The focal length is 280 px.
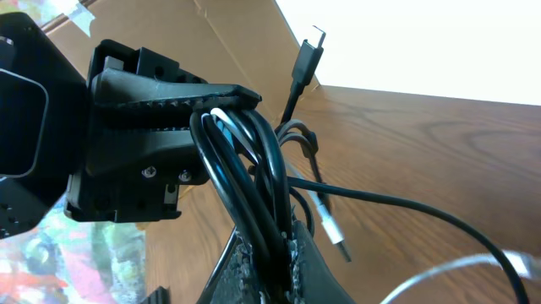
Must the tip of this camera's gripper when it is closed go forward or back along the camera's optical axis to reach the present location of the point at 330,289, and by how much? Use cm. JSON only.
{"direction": "back", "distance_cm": 3.9}

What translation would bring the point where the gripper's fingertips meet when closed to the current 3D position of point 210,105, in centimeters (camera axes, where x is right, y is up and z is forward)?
(-2.2, 5.3, 1.4)

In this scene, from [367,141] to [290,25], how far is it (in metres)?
0.524

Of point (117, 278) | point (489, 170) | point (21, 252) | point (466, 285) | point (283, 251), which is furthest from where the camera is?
point (117, 278)

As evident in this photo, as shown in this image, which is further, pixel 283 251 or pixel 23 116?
pixel 23 116

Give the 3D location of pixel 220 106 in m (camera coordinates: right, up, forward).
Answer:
(-0.019, 0.017, 0.107)

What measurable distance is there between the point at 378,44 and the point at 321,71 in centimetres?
31.7

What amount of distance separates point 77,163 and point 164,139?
58 millimetres

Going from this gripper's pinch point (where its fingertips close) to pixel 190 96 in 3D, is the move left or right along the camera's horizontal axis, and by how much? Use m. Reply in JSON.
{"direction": "left", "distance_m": 0.032}

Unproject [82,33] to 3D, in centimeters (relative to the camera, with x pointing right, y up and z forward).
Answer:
(-49.7, 31.4, 72.8)

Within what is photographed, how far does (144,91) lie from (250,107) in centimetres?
5.3

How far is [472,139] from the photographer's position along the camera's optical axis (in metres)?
0.471

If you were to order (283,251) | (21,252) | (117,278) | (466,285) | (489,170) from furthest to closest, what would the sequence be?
1. (117,278)
2. (21,252)
3. (489,170)
4. (466,285)
5. (283,251)

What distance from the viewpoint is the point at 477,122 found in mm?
495

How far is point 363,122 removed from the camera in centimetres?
69.0

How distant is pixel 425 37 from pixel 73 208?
24.68 inches

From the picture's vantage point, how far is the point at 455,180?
432 millimetres

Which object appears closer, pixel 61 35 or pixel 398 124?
pixel 398 124

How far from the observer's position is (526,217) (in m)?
0.340

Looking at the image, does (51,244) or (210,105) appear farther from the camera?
(51,244)

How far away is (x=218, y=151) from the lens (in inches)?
3.47

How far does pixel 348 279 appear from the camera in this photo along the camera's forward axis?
0.405 meters

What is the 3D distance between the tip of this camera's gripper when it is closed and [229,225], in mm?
602

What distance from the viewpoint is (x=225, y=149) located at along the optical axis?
8.8cm

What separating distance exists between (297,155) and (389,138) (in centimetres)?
23.7

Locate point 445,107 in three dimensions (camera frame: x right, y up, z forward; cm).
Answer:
(37.0, 8.9, 56.8)

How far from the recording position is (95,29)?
0.737 metres
